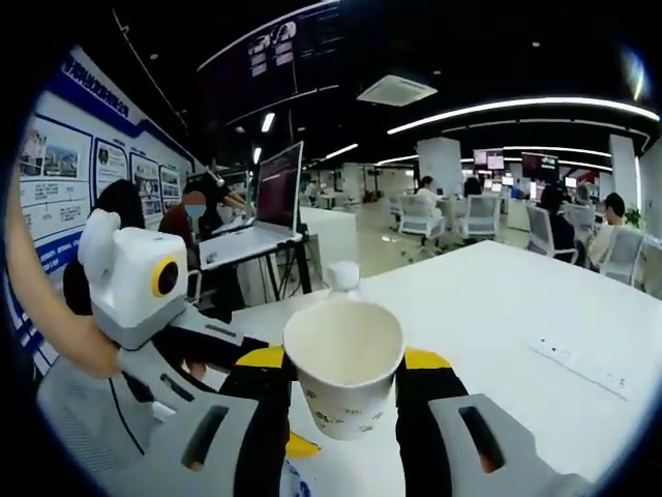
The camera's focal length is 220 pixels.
Tell me how far it is between the surface at (x=407, y=358) and the surface at (x=339, y=260). (Unit: centimetres) Answer: Approximately 197.2 centimeters
Along the optical axis, what's the offset from the surface at (x=339, y=260) to the surface at (x=313, y=184) (centimetres)? Answer: Approximately 309.8 centimeters
The surface at (x=367, y=422) is how far from the camera (centimetres)? Answer: Approximately 9.3 centimeters
Is it more than 20 centimeters from the camera to the surface at (x=297, y=189)? Answer: Yep
Can you tell me whether the surface at (x=197, y=372) or the surface at (x=491, y=381) is closer to the camera? Answer: The surface at (x=197, y=372)
Tell me the distance from the camera to the surface at (x=407, y=358). (Unit: centimetres) Answer: Approximately 8.7 centimeters
